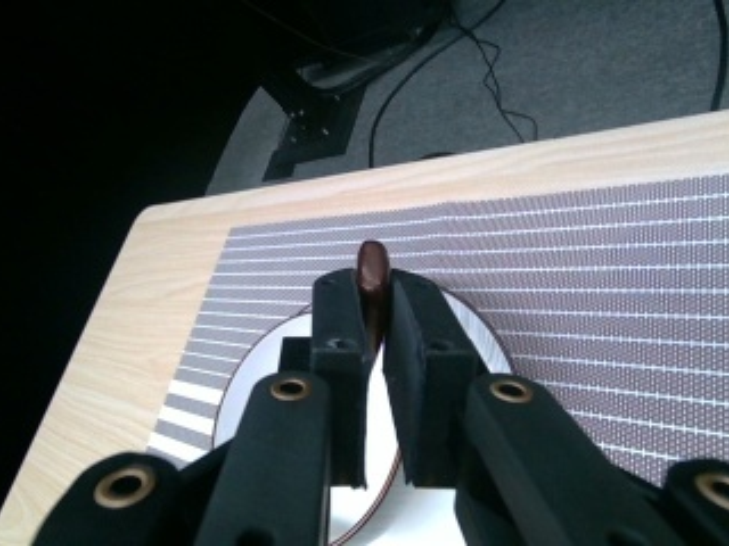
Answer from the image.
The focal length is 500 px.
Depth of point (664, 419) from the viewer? 22.6 cm
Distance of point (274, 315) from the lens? 38.3 cm
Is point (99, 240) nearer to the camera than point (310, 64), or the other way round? Point (99, 240)
